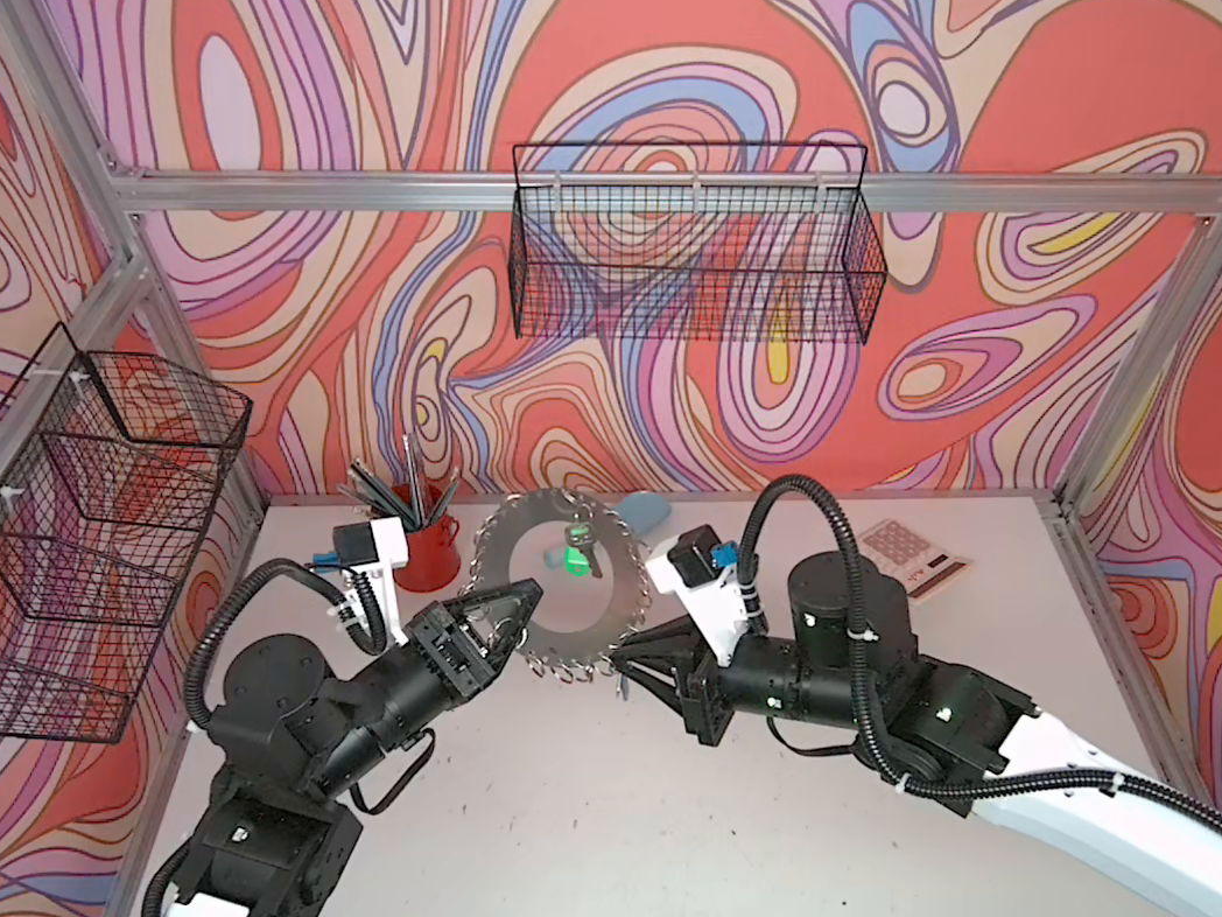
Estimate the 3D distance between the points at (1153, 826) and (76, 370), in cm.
95.3
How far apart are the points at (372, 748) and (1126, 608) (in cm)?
104.6
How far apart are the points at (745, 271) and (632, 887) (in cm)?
72.3
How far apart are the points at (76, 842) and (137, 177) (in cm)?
68.9
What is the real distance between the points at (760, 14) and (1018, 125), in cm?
30.2
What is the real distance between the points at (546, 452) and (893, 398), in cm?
48.8
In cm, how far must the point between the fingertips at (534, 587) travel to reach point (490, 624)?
4.4
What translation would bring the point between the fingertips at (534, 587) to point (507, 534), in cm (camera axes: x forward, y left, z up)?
1.2, 2.2, 4.0
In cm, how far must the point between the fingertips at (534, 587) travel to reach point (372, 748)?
16.2
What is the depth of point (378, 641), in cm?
55.2
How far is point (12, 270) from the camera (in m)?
0.79
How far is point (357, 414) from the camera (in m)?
1.17
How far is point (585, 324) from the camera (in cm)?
108.9
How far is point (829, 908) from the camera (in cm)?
86.2
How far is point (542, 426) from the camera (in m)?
1.19
